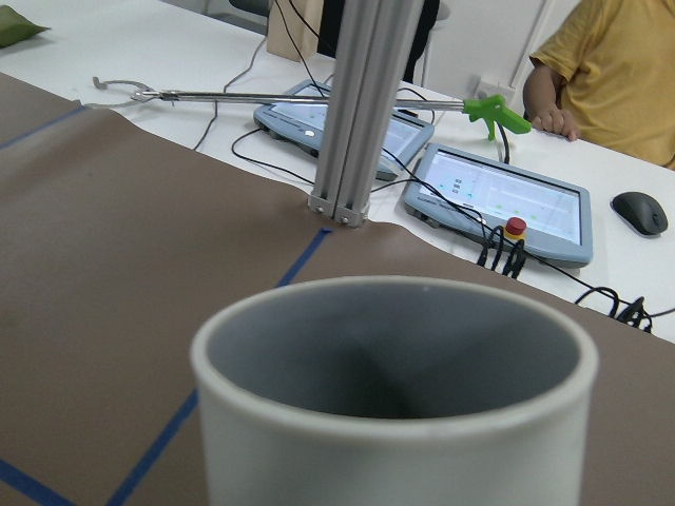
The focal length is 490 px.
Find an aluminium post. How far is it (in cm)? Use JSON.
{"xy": [354, 117], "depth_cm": 49.0}
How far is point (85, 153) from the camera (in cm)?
60.4
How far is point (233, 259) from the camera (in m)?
0.508
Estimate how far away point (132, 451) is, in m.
0.350
